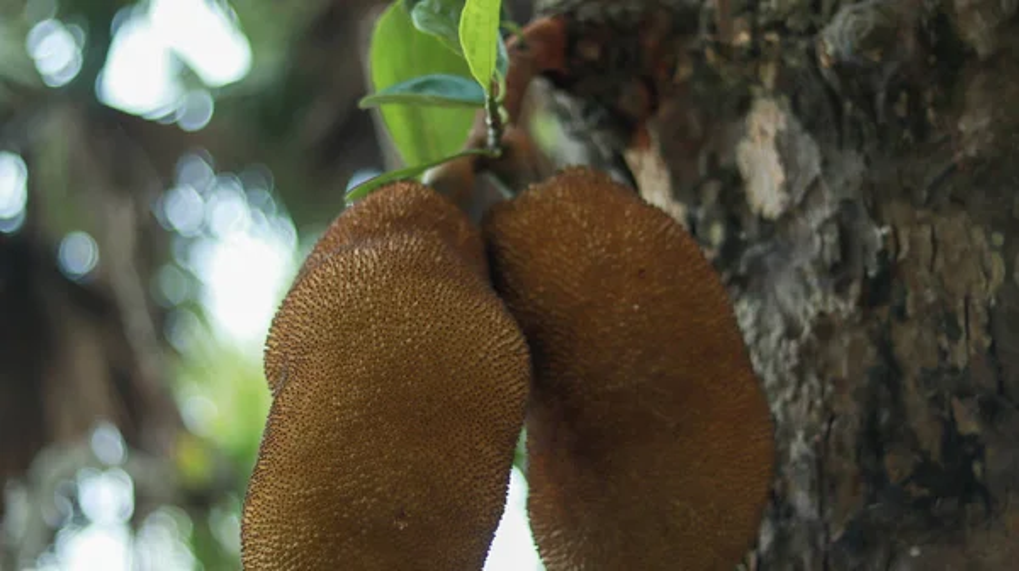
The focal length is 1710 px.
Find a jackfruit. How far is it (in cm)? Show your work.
Position in the image: (377, 225)
Edges: (265, 349), (445, 199)
Size in pixels = √((445 − 265)² + (349 − 199)²) = 234 px
Actual size ≈ 16.6 cm
Distance = focal length × actual size / size in pixels = 1710 × 16.6 / 234 = 121.3 cm
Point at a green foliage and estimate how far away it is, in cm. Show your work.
Position in the image: (430, 92)
Edges: (362, 97), (483, 90)
Size in pixels = √((483 − 362)² + (97 − 90)²) = 121 px
Actual size ≈ 8.8 cm
Distance = focal length × actual size / size in pixels = 1710 × 8.8 / 121 = 124.4 cm
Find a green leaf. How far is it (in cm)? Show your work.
Position in the image: (403, 175)
Edges: (347, 194), (488, 150)
Size in pixels = √((488 − 347)² + (194 − 150)²) = 148 px
Actual size ≈ 10.9 cm
Distance = focal length × actual size / size in pixels = 1710 × 10.9 / 148 = 125.9 cm
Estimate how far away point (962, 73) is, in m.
1.285
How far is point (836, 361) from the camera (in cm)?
130.6
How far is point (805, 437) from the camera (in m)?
1.303
